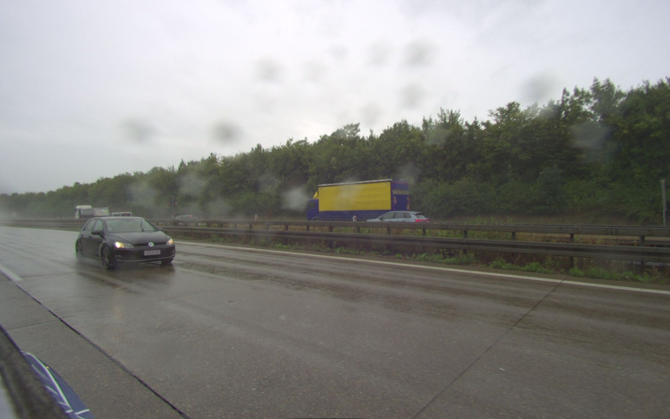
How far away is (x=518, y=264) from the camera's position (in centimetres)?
902

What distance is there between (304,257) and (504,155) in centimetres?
2992

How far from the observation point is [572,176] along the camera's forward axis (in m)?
33.5

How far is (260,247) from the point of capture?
613 inches

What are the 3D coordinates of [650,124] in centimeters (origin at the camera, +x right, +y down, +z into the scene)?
(2380, -608, 2585)

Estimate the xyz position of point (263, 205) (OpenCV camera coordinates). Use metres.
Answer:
(-10.43, -0.37, 54.46)

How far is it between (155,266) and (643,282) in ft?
39.7

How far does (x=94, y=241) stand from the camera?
10666 mm

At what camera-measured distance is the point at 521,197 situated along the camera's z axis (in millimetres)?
30492

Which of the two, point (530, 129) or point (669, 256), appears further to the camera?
point (530, 129)

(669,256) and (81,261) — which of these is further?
(81,261)

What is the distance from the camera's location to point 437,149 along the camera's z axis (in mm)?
37256

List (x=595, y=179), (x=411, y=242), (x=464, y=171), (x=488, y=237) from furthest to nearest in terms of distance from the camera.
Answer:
(x=464, y=171)
(x=595, y=179)
(x=411, y=242)
(x=488, y=237)

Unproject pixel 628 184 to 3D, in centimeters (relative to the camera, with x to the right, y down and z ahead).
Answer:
(2400, -182, 2793)

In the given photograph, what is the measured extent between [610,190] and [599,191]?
1.34m

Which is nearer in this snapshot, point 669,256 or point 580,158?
point 669,256

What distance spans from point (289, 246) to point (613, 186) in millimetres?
27207

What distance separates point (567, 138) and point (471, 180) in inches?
361

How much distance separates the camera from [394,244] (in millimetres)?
11461

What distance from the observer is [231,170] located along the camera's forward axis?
63650 mm

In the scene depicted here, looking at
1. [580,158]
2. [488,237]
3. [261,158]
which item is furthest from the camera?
[261,158]

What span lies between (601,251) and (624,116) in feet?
91.0

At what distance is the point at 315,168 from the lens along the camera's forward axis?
5212 centimetres
